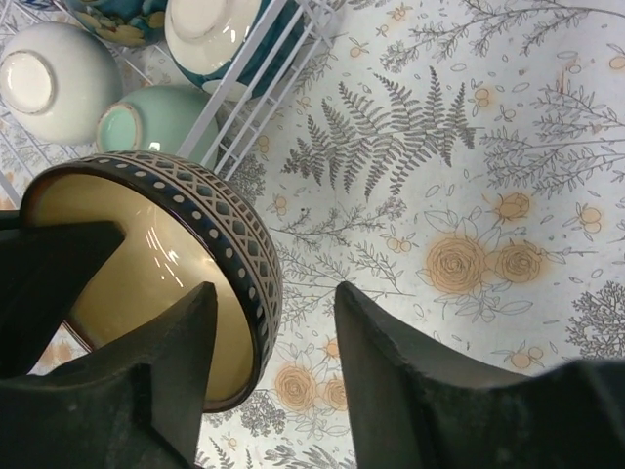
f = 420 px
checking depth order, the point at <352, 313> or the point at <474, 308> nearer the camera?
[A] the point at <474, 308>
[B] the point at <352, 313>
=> B
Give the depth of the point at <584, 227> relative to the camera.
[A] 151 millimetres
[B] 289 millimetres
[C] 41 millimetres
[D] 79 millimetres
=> B
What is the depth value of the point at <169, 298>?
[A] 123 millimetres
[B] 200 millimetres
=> B
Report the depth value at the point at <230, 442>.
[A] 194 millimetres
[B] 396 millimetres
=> B
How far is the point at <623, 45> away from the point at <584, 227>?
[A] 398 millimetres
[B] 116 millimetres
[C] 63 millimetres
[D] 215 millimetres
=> B
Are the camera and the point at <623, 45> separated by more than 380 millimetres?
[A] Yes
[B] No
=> B
